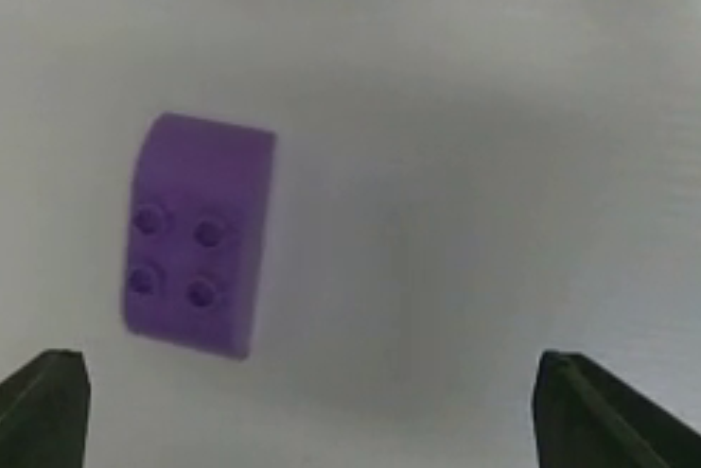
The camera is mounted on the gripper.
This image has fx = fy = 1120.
> Suppose two grippers wait at opposite side edges of the image. Which one, right or left, has the longer reach to the purple brick at x=205, y=171?
right
> In which direction, left or right, would the purple brick at x=205, y=171 travel across the frame if it were brought toward the middle?
right
